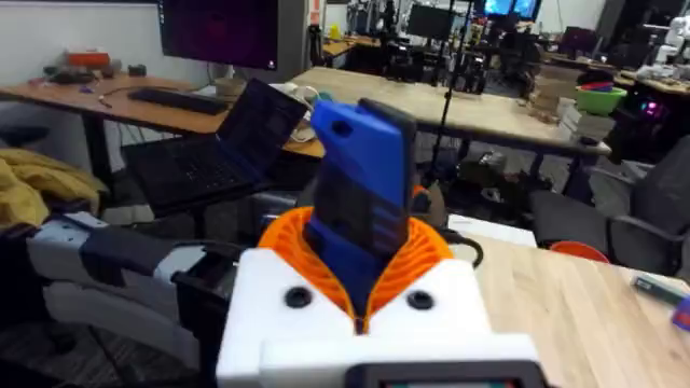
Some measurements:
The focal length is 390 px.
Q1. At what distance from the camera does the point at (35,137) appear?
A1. About 155 centimeters.

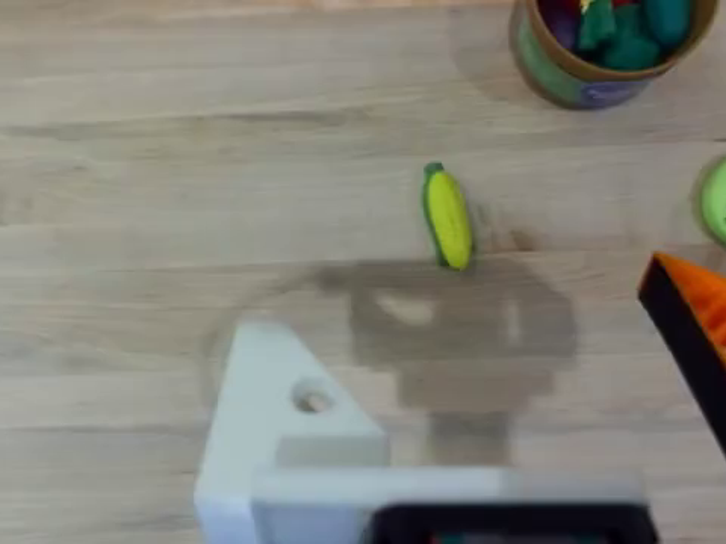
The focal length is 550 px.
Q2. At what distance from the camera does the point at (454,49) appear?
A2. About 54 centimeters.

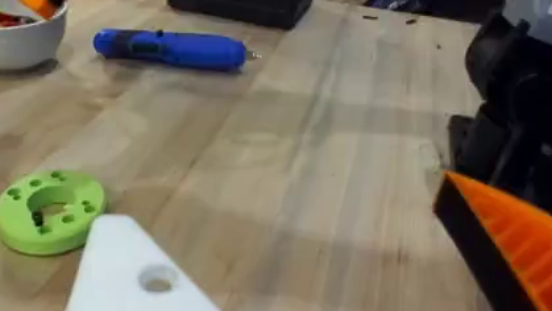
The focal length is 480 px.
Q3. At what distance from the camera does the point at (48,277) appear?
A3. About 34 centimeters.

